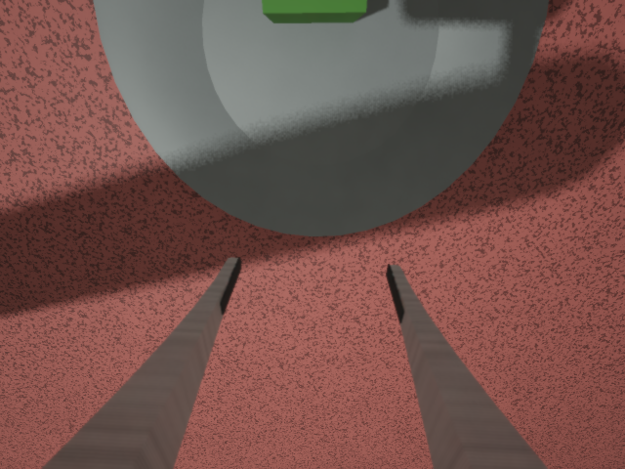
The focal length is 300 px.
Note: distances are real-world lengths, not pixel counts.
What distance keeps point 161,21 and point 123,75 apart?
0.104ft

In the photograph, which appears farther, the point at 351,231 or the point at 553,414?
the point at 553,414

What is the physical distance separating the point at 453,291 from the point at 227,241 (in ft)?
0.587

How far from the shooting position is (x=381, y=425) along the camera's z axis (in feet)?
1.107

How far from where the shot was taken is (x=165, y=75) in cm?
14.9

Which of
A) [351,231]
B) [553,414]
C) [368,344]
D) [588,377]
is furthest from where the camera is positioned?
[553,414]

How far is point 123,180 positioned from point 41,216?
0.224ft

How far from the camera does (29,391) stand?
302 millimetres

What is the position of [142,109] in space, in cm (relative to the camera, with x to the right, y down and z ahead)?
(-8.8, -6.4, 15.5)

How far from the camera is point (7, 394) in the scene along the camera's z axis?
304 mm

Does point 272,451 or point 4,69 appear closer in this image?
point 4,69

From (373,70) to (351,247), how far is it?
112 millimetres

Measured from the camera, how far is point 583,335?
0.863ft

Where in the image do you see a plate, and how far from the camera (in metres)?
(319, 101), 0.162 metres

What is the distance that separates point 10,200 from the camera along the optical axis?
19.5cm

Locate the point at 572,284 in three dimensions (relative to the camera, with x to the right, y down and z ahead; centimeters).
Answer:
(20.4, 3.9, 23.4)

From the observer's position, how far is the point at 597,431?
0.346 metres

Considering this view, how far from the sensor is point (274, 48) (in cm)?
14.9
